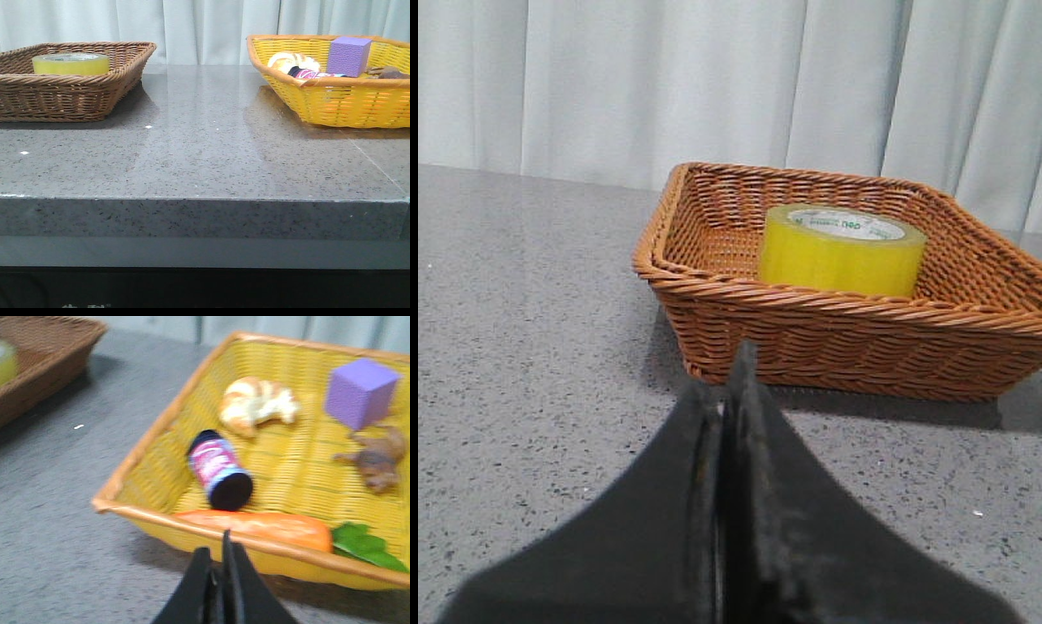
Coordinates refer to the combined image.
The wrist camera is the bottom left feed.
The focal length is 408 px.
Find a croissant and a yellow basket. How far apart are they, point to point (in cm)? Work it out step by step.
Croissant: at (258, 403), depth ~ 49.9 cm
Yellow basket: at (158, 516), depth ~ 29.4 cm
Gap across the image ~ 14.7 cm
Depth gap = 49.9 - 29.4 = 20.5 cm
Total distance = sqrt(gap across the image**2 + depth gap**2) = sqrt(14.7**2 + 20.5**2) = 25.2 cm
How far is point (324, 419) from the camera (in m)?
0.539
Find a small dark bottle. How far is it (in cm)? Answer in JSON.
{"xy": [219, 470], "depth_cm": 37.1}
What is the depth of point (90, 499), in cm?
41.3
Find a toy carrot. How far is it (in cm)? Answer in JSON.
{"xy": [256, 527], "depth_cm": 33.5}
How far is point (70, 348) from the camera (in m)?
0.547
